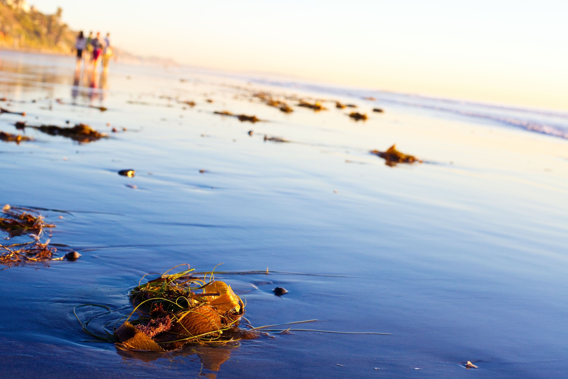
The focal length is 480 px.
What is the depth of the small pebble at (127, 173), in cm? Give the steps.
Edge pixels: (117, 172), (135, 172)
Real size ≈ 21.4 cm
Size in the image = 135 - 117 = 18 px
Depth = focal length * real size / size in the image = 480 * 21.4 / 18 = 570.7 cm
